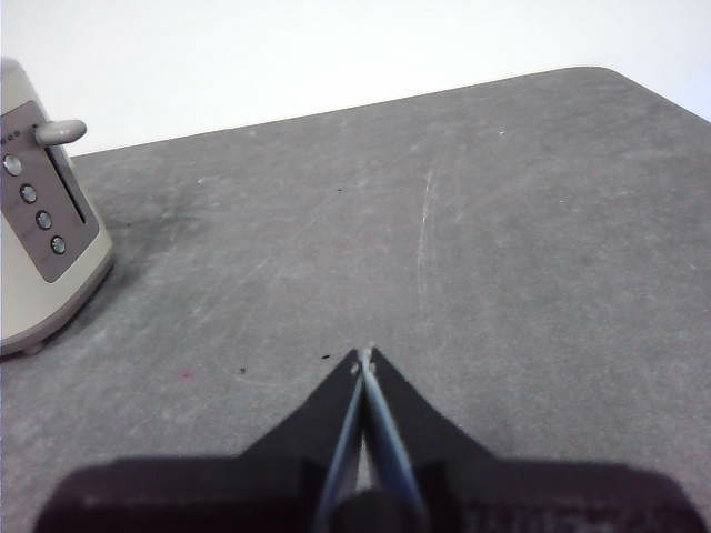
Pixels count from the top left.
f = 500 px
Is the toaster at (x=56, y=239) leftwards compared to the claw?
Yep.
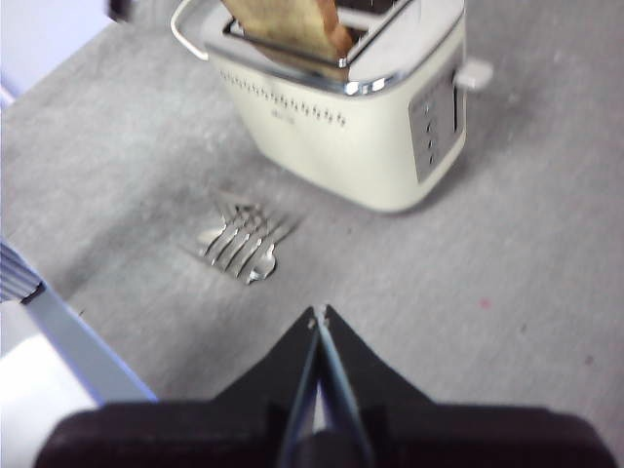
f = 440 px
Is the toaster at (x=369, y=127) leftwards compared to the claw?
Nope.
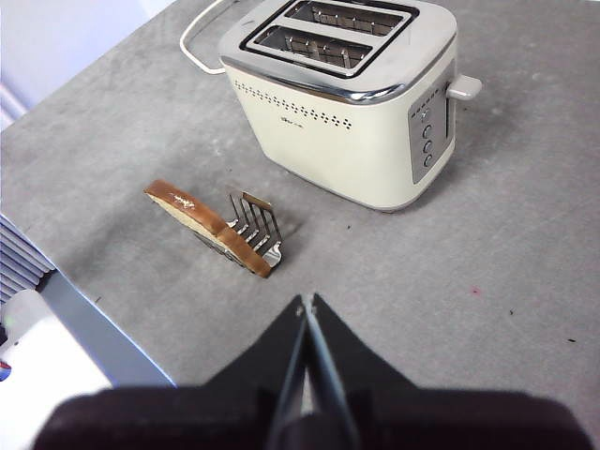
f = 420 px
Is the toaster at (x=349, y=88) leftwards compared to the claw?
Nope.
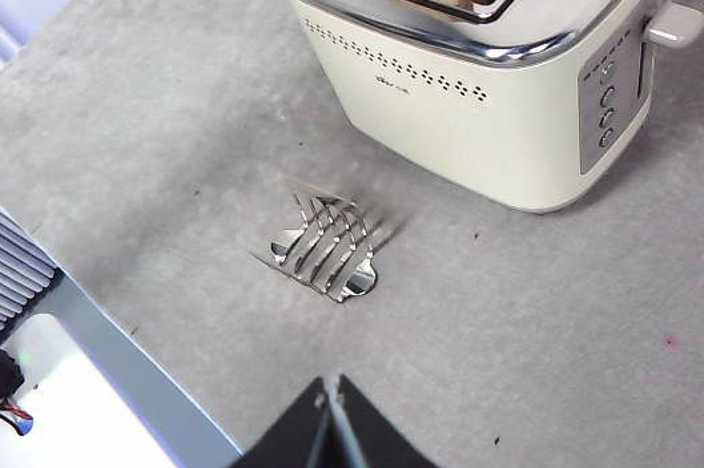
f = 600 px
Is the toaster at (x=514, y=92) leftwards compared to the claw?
Nope.
